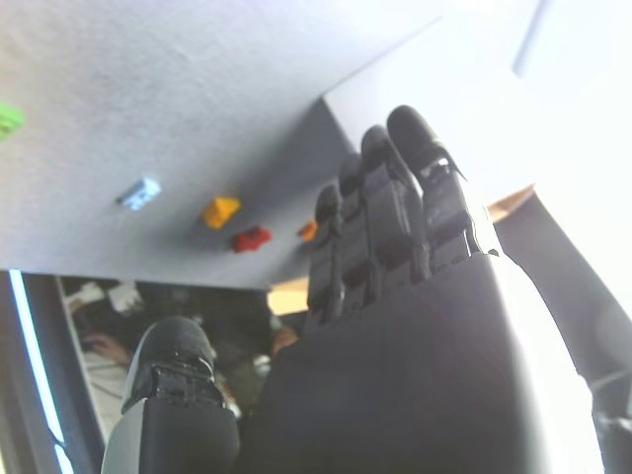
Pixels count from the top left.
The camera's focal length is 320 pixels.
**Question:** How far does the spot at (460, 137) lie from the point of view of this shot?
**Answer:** 27.0 centimeters

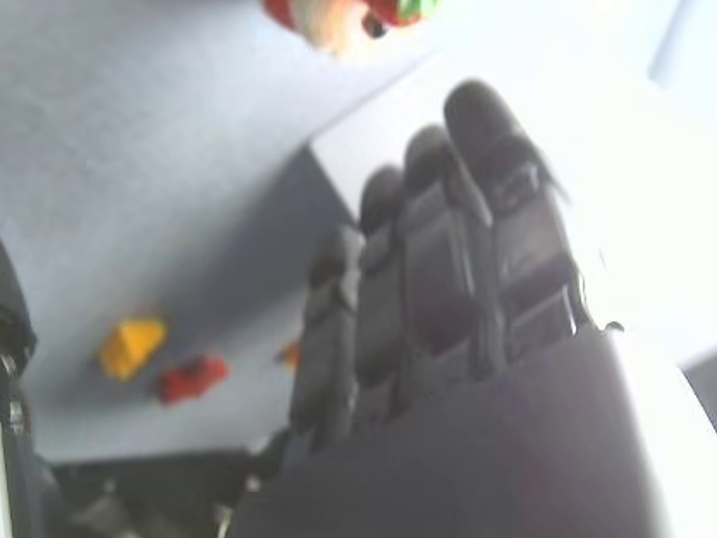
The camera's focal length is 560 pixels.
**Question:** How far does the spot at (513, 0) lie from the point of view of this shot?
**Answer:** 28.9 centimeters

